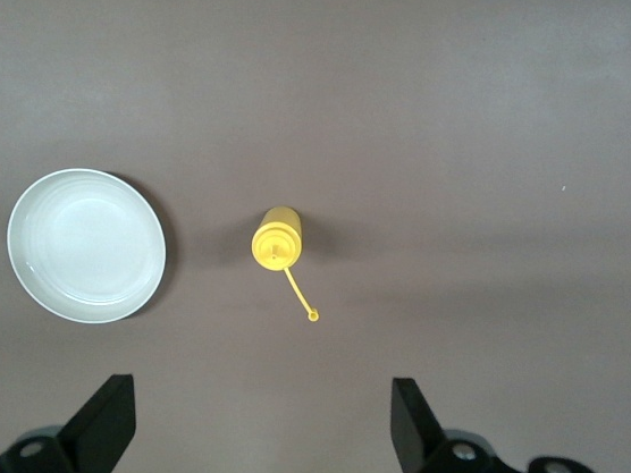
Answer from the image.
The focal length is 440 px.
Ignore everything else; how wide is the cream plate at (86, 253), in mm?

198 millimeters

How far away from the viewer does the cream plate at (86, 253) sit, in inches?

22.2 inches

